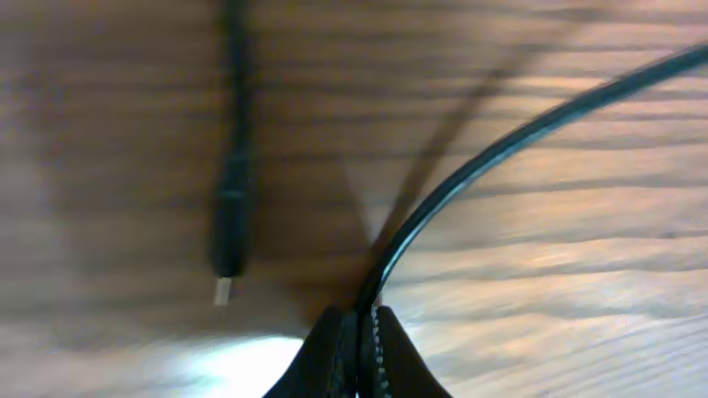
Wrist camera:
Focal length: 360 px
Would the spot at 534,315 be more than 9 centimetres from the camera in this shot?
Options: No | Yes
Yes
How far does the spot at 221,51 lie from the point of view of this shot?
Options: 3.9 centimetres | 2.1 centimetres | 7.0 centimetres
7.0 centimetres
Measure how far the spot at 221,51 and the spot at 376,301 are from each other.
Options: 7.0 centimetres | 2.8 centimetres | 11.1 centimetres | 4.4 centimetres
7.0 centimetres
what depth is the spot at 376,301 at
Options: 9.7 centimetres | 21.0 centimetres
9.7 centimetres
